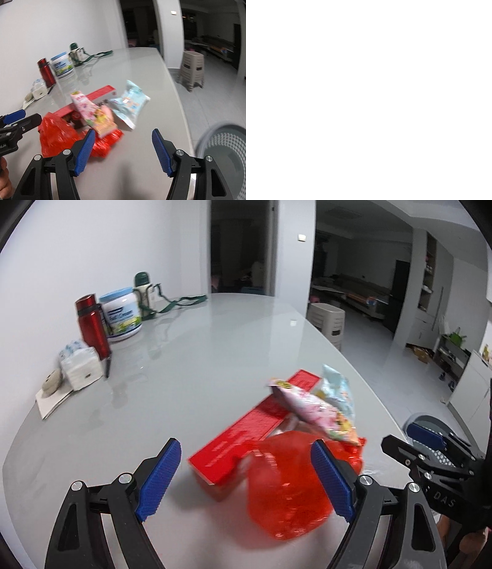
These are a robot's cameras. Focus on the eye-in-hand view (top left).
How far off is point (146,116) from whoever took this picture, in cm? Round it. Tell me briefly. 23 centimetres, roughly.
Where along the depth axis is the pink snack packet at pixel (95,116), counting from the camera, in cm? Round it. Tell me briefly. Roughly 18 centimetres from the viewpoint.
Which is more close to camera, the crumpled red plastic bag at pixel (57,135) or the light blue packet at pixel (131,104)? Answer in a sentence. It looks like the crumpled red plastic bag is nearer.
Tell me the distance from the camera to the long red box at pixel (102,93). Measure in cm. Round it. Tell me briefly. About 24 centimetres from the camera.
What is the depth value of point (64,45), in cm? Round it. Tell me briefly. Roughly 88 centimetres.
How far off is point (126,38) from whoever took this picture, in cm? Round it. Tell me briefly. 211 centimetres or so.
